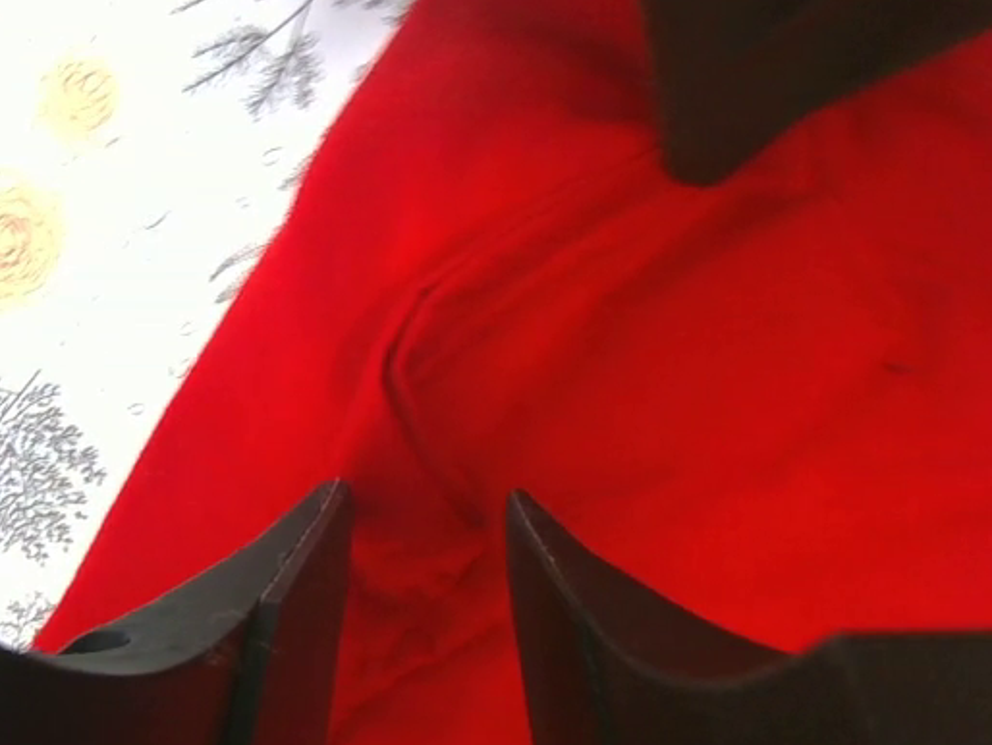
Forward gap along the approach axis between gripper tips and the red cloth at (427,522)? Roughly 14 mm.
